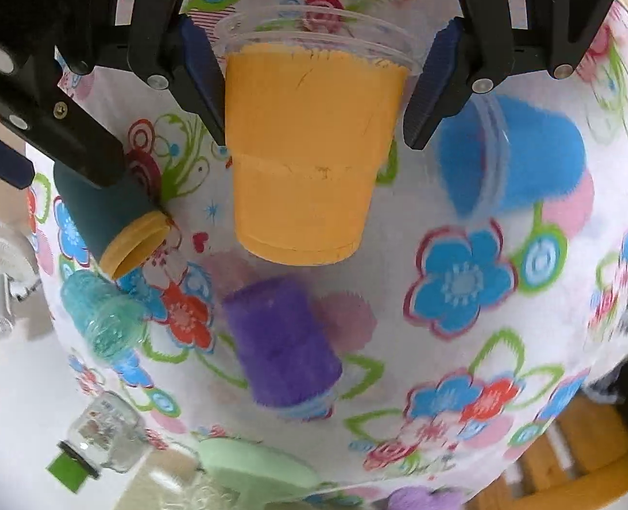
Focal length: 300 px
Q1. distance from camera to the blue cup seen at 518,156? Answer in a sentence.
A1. It's about 0.097 meters away.

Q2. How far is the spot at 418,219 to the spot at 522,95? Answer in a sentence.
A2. It's about 0.114 meters.

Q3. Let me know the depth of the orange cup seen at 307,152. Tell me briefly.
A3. 0.080 meters from the camera.

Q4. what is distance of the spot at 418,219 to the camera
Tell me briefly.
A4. Maybe 0.182 meters.

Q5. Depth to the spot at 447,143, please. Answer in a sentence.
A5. Its depth is about 0.160 meters.

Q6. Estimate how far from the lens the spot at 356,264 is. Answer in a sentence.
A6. The depth is 0.200 meters.

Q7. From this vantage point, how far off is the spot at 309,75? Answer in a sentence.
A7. I'd estimate 0.068 meters.

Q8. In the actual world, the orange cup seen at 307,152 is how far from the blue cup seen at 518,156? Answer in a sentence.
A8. I'd say 0.090 meters.

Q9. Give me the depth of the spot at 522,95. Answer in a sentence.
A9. I'd estimate 0.137 meters.

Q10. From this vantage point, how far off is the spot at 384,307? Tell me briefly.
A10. 0.208 meters.

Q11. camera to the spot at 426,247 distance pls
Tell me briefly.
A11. Approximately 0.188 meters.

